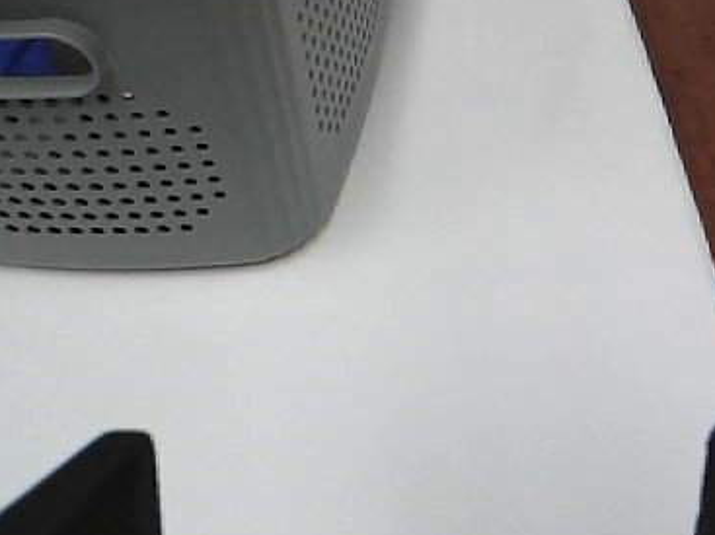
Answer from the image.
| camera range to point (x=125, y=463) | 4 in |
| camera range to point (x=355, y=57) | 19 in |
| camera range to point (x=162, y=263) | 18 in |
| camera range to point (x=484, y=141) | 20 in |
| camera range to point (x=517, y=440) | 16 in |
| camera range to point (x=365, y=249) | 18 in |
